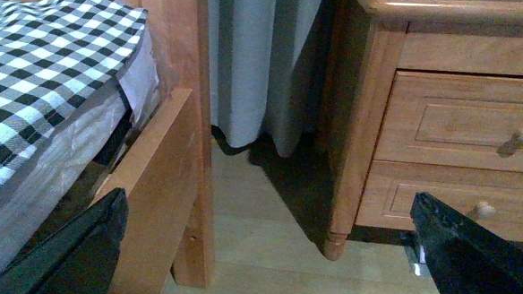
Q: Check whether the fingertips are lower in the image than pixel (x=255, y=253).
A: No.
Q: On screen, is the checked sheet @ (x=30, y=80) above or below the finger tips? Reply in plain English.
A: In the photo, the checked sheet @ (x=30, y=80) is above the finger tips.
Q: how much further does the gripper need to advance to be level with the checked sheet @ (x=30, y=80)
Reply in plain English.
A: The checked sheet @ (x=30, y=80) lies ahead of the gripper tips, along the gripper axis, by 5.4 inches.
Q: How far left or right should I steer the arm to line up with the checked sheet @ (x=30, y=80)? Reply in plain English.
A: To be in line with the checked sheet @ (x=30, y=80), the fingertips should slide 5.5 inches left.
